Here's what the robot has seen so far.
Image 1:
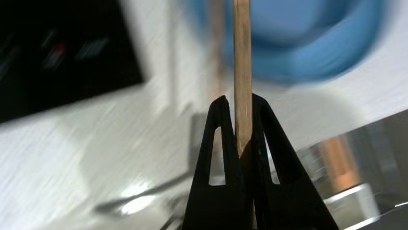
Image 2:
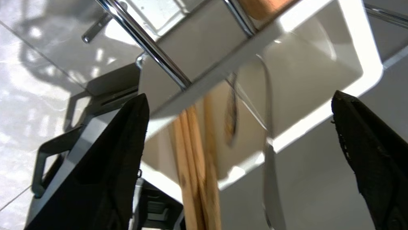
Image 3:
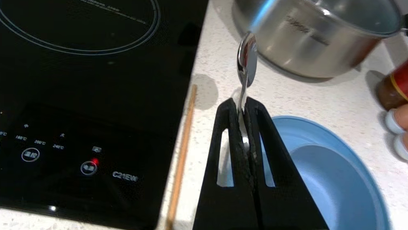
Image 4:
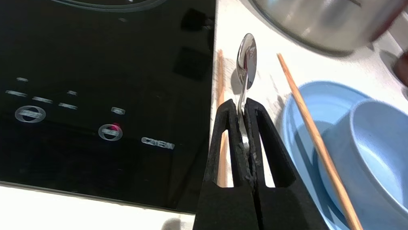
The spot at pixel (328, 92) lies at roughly 0.276 m from the camera.
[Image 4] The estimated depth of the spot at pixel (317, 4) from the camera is 0.325 m.
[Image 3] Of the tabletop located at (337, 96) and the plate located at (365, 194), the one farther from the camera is the tabletop.
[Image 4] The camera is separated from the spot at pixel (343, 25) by 0.335 m.
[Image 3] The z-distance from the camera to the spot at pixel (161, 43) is 0.362 m.
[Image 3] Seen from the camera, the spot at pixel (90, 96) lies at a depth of 0.288 m.
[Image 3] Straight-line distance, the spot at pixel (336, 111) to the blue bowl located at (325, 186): 0.155 m.
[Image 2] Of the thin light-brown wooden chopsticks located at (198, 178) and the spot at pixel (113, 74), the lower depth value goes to the thin light-brown wooden chopsticks located at (198, 178).
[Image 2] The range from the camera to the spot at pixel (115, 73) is 0.726 m.
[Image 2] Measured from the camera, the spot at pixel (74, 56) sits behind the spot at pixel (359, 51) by 0.537 m.
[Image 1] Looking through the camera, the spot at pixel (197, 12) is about 0.257 m away.
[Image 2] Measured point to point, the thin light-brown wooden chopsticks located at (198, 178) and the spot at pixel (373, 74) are 0.139 m apart.
